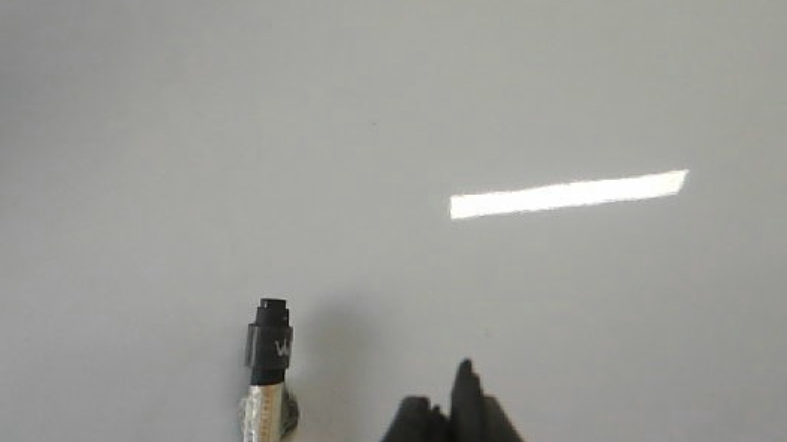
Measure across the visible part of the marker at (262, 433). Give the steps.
Physical size ≈ 2.7 cm
Edge pixels: (243, 433), (294, 433)
Apparent size = 294 − 243 = 51 px
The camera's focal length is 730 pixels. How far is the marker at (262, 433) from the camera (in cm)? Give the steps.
Depth = focal length × physical size / apparent size = 730 × 2.7 / 51 = 38.6 cm
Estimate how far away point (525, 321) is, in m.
0.39
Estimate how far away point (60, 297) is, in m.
0.38
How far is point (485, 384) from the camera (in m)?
0.39
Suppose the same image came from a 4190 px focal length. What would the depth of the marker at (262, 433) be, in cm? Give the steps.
Depth = focal length × physical size / apparent size = 4190 × 2.7 / 51 = 221.8 cm
